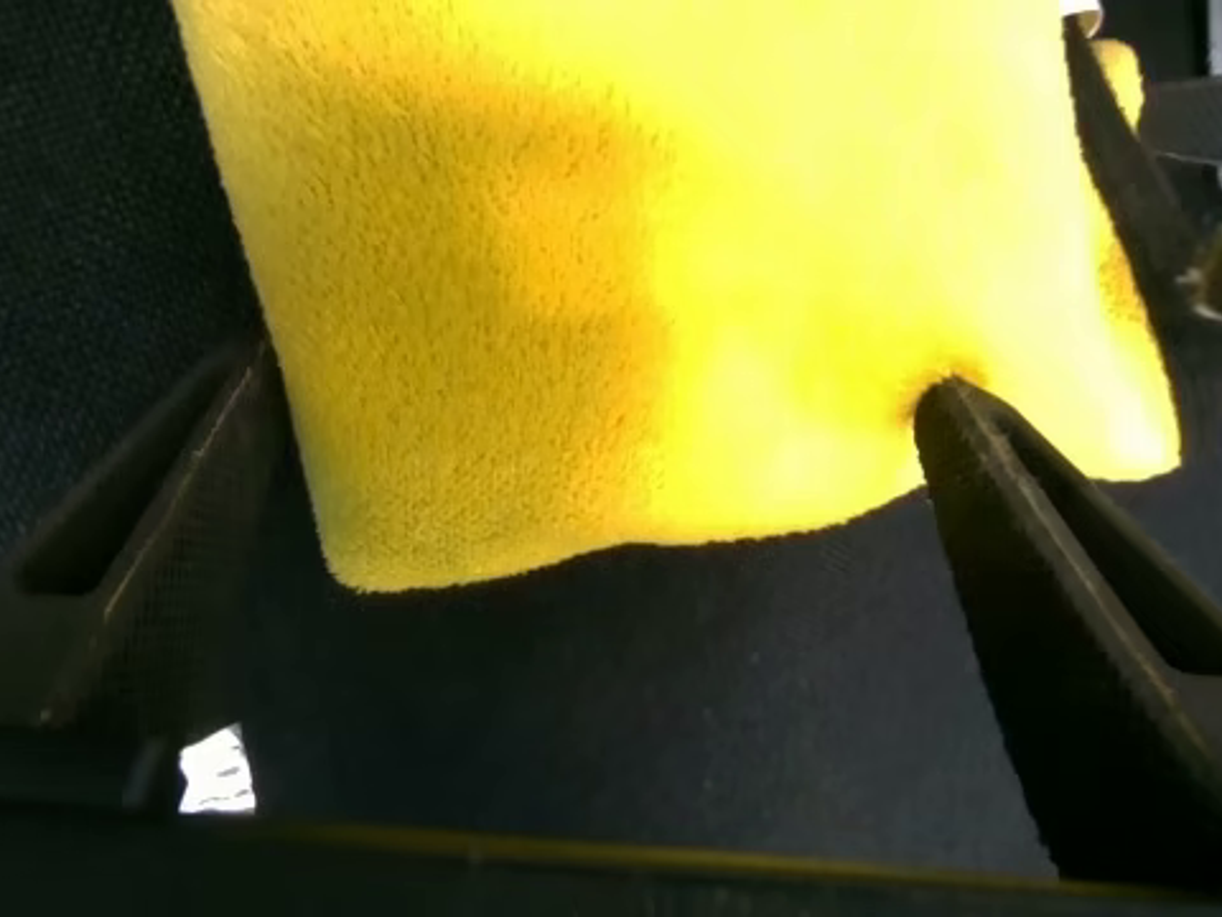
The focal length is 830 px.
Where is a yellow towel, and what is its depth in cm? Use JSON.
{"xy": [683, 255], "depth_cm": 10.6}
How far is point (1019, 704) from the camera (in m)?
0.090
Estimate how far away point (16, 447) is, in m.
0.117
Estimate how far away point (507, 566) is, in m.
0.115
